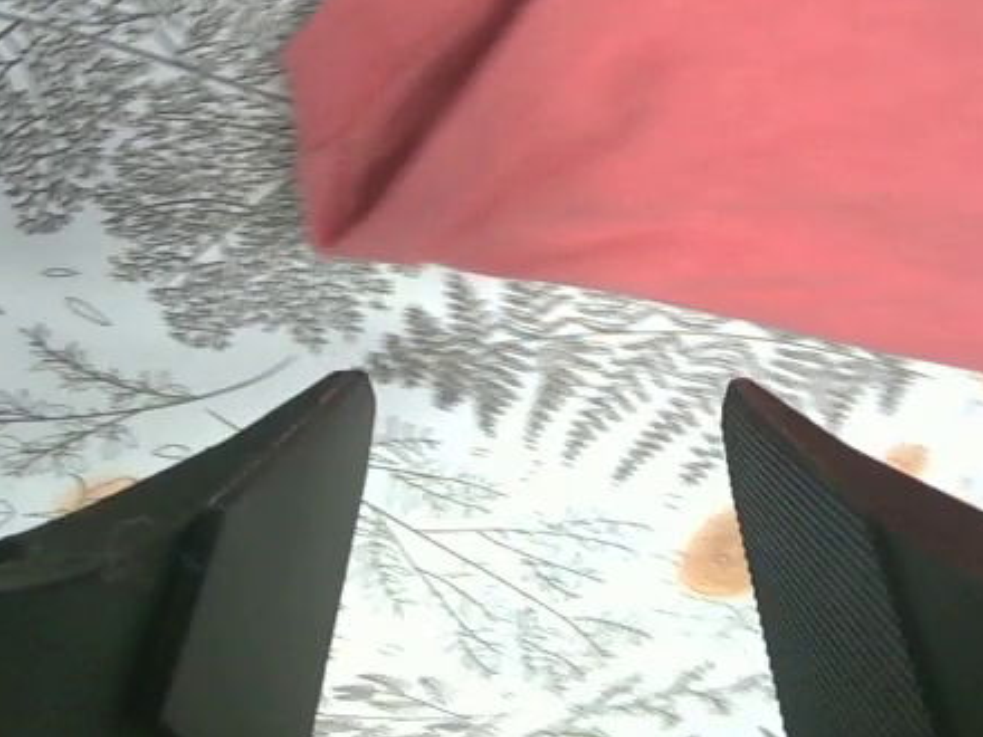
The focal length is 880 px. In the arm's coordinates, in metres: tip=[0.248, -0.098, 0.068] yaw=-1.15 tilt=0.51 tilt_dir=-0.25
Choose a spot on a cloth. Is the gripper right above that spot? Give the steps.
Cloth: pixel (874, 48)
Going straight down, the gripper lands at: (465, 267)
Offset right in the image ≈ 0.094 m
Offset up in the image ≈ 0.043 m
Image right, in the arm's axes = (cos(yaw), sin(yaw)) = (cos(-1.15), sin(-1.15)) = (0.408, -0.913)
Image up, in the arm's axes = (-sin(yaw), cos(yaw)) = (0.913, 0.408)
Move = offset right × image right + offset up × image up = 0.094 × (0.408, -0.913) + 0.043 × (0.913, 0.408) = (0.078, -0.068) m
Goal = tip + move = (0.248, -0.098) + (0.078, -0.068) = (0.326, -0.166) m
Length of the move = √(0.078² + (-0.068)²) = 0.103 m
Lined up (within 0.02 m)? 0.103 ≥ 0.02, so no
